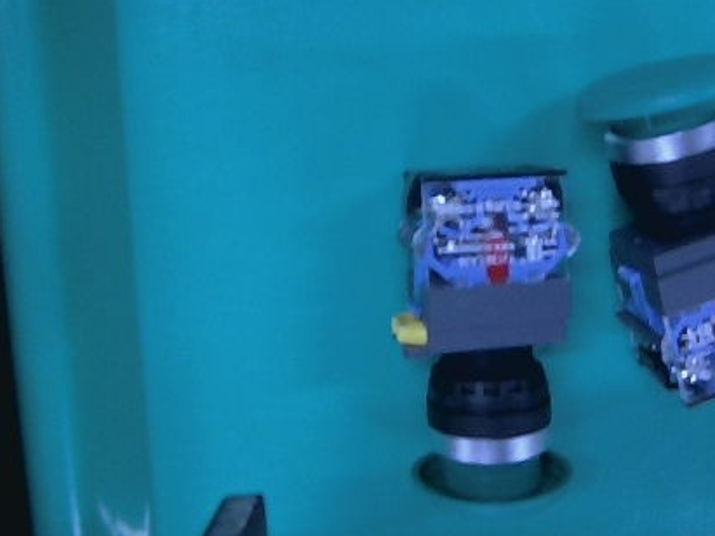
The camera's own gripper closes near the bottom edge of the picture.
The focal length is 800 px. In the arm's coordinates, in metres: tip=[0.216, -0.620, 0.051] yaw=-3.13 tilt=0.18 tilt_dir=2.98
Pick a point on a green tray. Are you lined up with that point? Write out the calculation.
Green tray: pixel (258, 7)
Going straight down, the gripper lands at: (482, 469)
Error right in the image ≈ -0.047 m
Error up in the image ≈ 0.105 m
Image right, in the arm's axes = (cos(yaw), sin(yaw)) = (cos(-3.13), sin(-3.13)) = (-1.000, -0.012)
Image up, in the arm's axes = (-sin(yaw), cos(yaw)) = (0.012, -1.000)
Move = error right × image right + error up × image up = -0.047 × (-1.000, -0.012) + 0.105 × (0.012, -1.000) = (0.048, -0.104) m
Goal = tip + move = (0.216, -0.620) + (0.048, -0.104) = (0.264, -0.724) m
Distance to move = √(0.048² + (-0.104)²) = 0.115 m
Lined up (within 0.02 m)? 0.115 ≥ 0.02, so no
